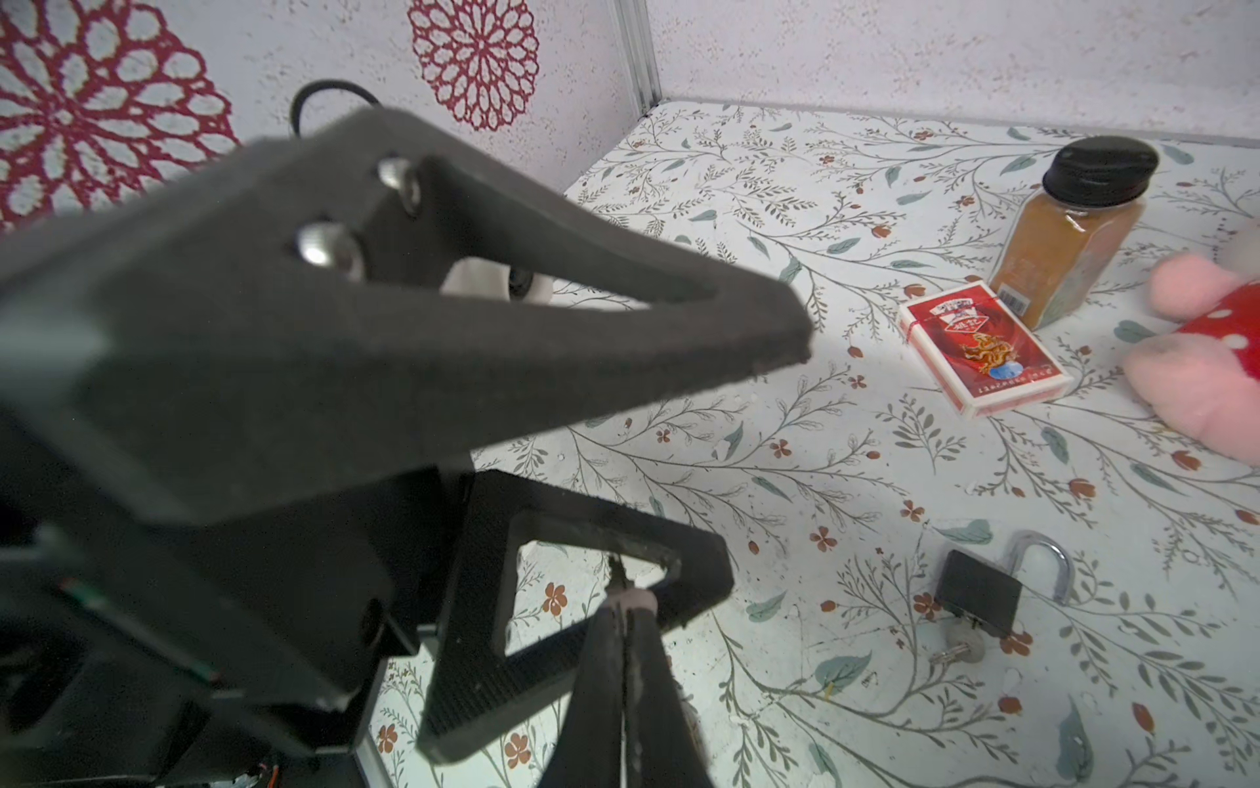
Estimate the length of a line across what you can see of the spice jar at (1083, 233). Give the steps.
True size ≈ 5.7 cm
Opposite edges: (1029, 197), (1114, 253)
Apparent size = √((1114 − 1029)² + (253 − 197)²) = 102 px
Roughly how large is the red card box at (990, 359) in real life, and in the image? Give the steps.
True size ≈ 9.0 cm
Opposite edges: (942, 292), (1022, 404)
Apparent size = √((1022 − 942)² + (404 − 292)²) = 138 px
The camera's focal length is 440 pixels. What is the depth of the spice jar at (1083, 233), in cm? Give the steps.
Distance = focal length × true size / apparent size = 440 × 5.7 / 102 = 24.6 cm
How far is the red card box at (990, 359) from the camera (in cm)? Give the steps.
Distance = focal length × true size / apparent size = 440 × 9.0 / 138 = 28.7 cm
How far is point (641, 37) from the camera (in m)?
0.667
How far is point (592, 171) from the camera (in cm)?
61.5
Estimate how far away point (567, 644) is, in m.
0.103
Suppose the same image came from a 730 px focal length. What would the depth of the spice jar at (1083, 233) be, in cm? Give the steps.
Distance = focal length × true size / apparent size = 730 × 5.7 / 102 = 40.8 cm
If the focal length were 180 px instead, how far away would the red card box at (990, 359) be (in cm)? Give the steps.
Distance = focal length × true size / apparent size = 180 × 9.0 / 138 = 11.7 cm
